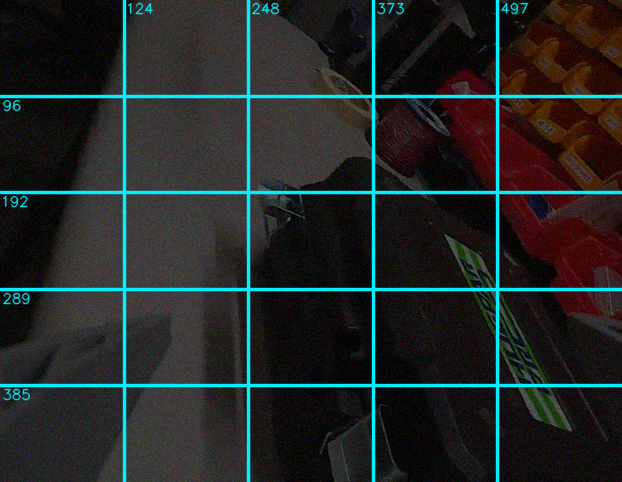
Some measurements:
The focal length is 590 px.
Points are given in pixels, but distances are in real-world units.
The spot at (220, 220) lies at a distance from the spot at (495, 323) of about 220 millimeters.
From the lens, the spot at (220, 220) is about 458 millimeters away.
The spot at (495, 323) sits 366 millimeters from the camera.
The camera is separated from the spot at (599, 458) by 323 millimeters.
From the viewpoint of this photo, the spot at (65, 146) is 1809 millimeters away.
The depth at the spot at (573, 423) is 334 millimeters.
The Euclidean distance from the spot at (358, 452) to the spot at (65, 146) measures 1775 millimeters.
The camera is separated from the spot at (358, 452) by 263 millimeters.
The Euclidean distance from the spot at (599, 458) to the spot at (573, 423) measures 24 millimeters.
